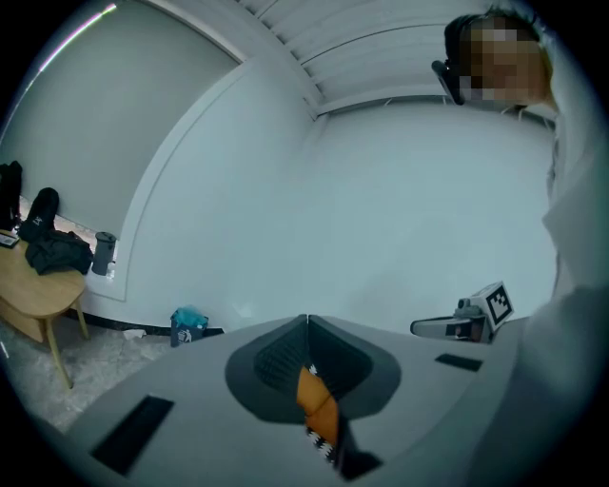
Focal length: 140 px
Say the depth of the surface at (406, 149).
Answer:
32.2 inches
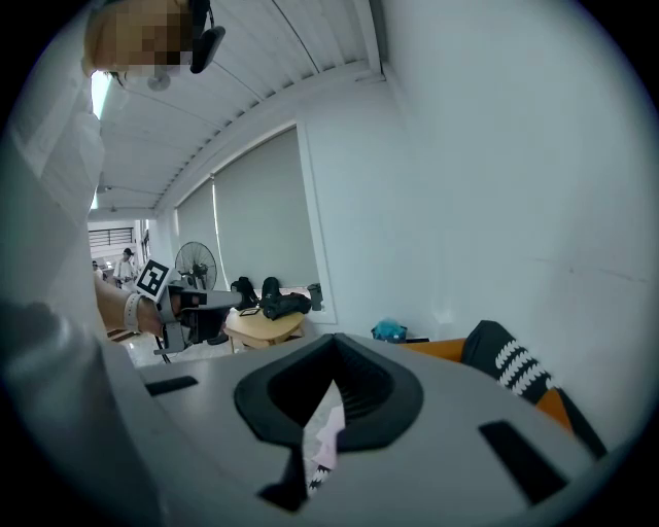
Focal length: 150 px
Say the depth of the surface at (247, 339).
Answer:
45.9 inches
